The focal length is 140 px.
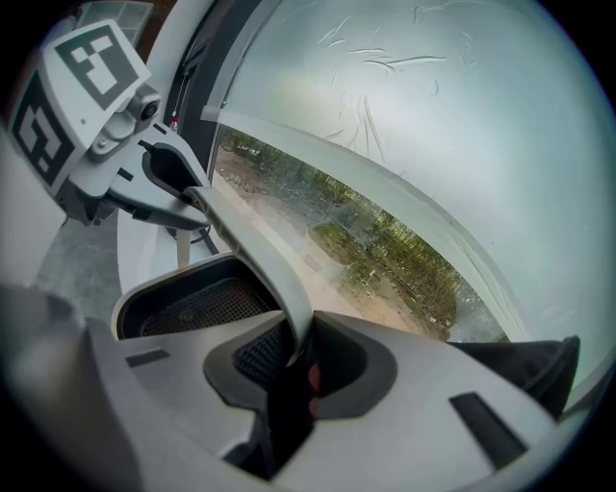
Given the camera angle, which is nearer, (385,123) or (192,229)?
(192,229)

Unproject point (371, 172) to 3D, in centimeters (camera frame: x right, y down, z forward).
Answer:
(8.9, -9.9, 18.3)

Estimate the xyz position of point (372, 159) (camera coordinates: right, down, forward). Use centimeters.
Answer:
(9.0, -11.6, 17.7)

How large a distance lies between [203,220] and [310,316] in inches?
5.12

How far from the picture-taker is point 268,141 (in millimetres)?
269

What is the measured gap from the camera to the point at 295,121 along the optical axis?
0.726ft

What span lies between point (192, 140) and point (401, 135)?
57.4 cm

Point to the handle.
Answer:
(255, 251)

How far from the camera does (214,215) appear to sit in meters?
0.10

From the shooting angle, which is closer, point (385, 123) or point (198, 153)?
point (385, 123)

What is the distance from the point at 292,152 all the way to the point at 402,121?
0.19 m

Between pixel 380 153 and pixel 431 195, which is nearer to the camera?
pixel 431 195

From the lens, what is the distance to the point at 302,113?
20.9 centimetres

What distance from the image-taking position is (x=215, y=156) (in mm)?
446

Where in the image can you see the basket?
(184, 299)

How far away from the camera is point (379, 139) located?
6.36 inches

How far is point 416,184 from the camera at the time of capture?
154mm

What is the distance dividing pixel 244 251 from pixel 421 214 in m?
0.21

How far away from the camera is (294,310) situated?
0.295 ft
